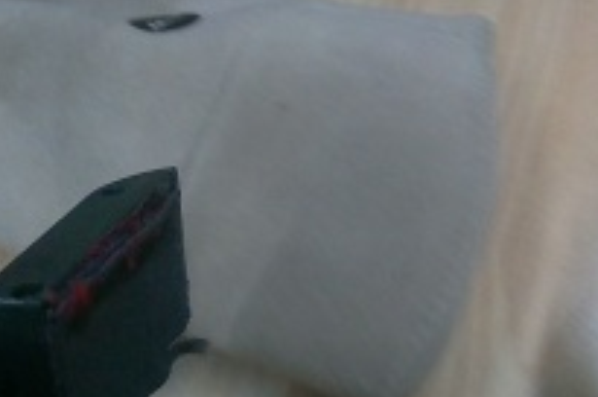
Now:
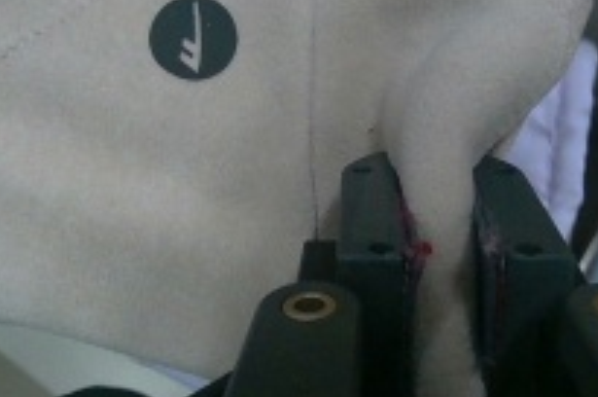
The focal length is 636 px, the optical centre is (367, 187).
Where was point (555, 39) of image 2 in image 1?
moved
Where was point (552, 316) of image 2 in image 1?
on the gripper
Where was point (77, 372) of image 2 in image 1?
out of view
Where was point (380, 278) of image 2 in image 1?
on the gripper
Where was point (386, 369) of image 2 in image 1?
on the gripper
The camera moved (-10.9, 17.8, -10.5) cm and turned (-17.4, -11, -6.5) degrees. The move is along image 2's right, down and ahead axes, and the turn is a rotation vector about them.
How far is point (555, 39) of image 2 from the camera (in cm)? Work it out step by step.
In image 1: it moved, so can't triangulate
Estimated depth ≈ 11.5 cm
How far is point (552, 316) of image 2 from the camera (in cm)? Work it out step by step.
In image 1: it moves with the camera, so can't triangulate
Estimated depth ≈ 7.5 cm
